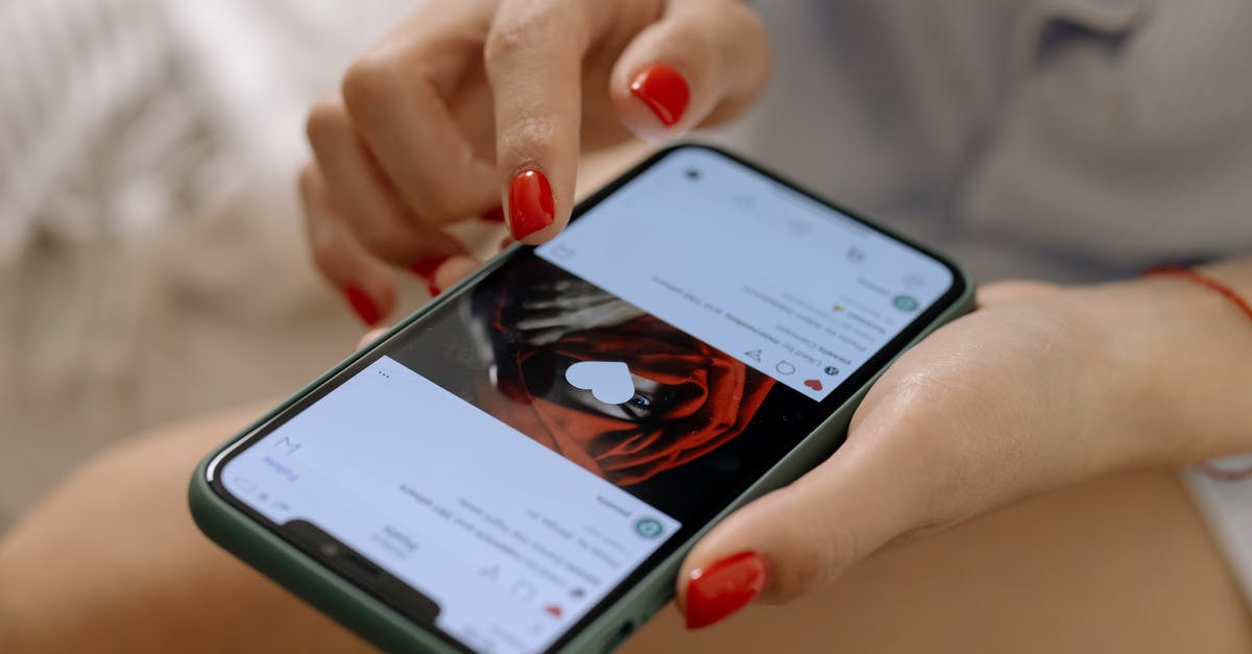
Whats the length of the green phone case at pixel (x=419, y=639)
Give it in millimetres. 143 mm.
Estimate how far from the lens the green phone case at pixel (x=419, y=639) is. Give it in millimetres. 333 mm.
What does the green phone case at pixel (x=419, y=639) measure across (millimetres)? 70 mm.
